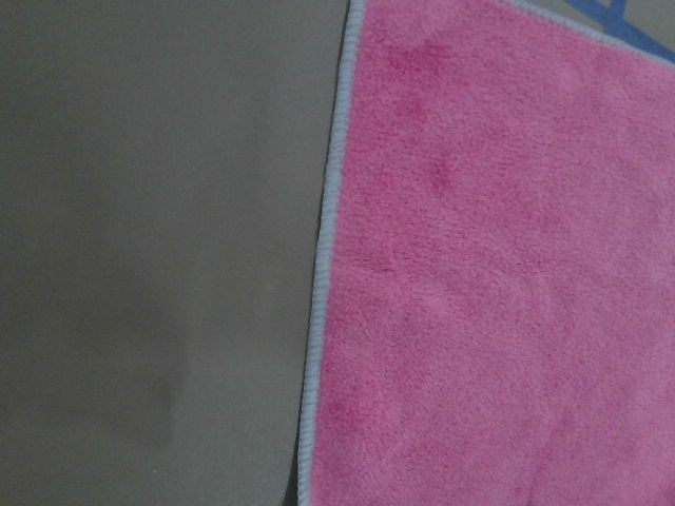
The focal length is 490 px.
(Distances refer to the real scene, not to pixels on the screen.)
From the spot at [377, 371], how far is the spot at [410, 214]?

around 0.069 m

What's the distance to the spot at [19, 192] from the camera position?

around 0.164 m

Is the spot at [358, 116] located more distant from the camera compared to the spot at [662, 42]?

nope

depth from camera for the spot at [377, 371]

around 0.208 m

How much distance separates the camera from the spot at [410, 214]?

around 0.210 m

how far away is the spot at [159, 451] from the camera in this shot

around 0.183 m

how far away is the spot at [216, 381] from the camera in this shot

around 0.189 m

